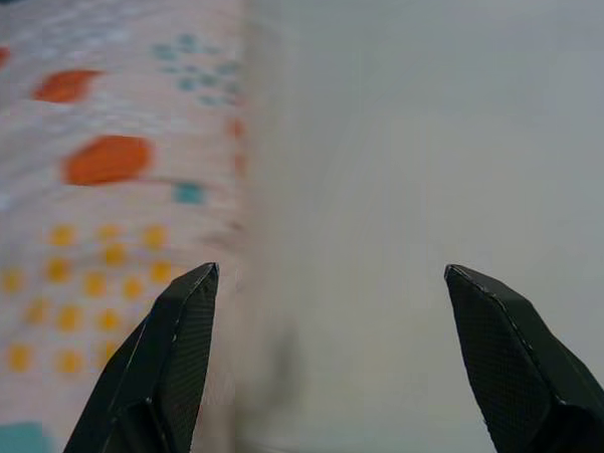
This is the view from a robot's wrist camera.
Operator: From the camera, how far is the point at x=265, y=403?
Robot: In camera coordinates, the point at x=265, y=403 has a depth of 29.3 cm.
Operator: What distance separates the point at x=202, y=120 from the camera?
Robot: Measured from the camera, the point at x=202, y=120 is 34.4 cm away.
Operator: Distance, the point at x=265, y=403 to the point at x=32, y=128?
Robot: The direct distance between the point at x=265, y=403 and the point at x=32, y=128 works out to 26.7 cm.
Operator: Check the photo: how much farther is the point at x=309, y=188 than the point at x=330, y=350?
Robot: Taking the point at x=330, y=350 as the reference, the point at x=309, y=188 is farther away by 7.9 cm.
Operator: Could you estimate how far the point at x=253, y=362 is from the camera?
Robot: Relative to the camera, the point at x=253, y=362 sits at a depth of 30.2 cm.
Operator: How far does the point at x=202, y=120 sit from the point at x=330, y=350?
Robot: A straight line from the point at x=330, y=350 to the point at x=202, y=120 would be 21.4 cm long.
